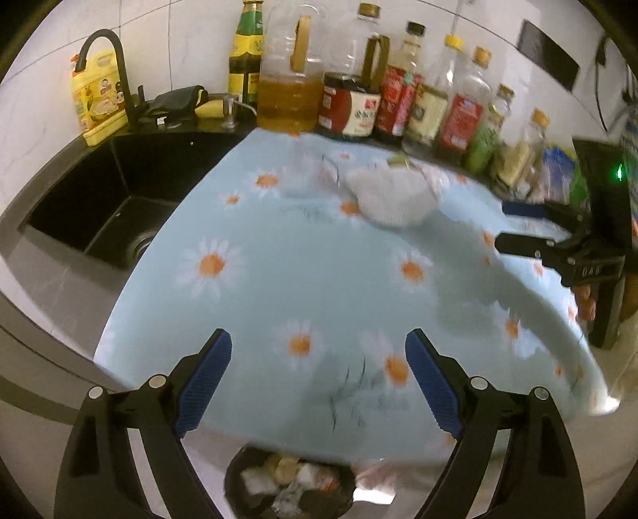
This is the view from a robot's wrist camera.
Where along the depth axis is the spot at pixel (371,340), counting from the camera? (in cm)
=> ~18 centimetres.
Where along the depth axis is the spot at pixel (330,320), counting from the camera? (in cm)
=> ~18 centimetres.
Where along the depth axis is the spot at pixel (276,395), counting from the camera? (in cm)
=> ~15 centimetres.
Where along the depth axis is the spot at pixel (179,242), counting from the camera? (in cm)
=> ~21 centimetres.
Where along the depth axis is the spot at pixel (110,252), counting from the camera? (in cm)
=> ~40 centimetres.
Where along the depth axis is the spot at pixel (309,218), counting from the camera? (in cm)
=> ~25 centimetres.
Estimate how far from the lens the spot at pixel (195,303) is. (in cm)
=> ~18 centimetres.
